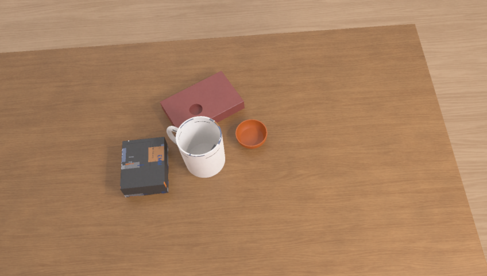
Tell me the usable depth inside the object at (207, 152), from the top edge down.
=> 0.095 metres
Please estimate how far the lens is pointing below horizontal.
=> 60°
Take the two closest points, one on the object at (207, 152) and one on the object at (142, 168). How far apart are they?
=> 0.010 metres
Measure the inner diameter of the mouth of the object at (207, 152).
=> 0.082 metres
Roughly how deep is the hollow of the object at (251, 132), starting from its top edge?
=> 0.021 metres
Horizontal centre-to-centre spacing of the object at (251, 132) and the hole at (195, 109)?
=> 0.133 metres
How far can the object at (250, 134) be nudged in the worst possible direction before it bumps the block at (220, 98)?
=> 0.041 metres
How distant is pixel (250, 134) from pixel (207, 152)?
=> 0.153 metres
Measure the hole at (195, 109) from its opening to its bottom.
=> 0.010 metres
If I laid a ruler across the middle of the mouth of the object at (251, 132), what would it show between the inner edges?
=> 0.062 metres
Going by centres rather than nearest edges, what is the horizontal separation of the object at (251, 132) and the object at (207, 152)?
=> 0.108 metres
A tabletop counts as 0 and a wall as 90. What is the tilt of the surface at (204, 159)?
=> 89°
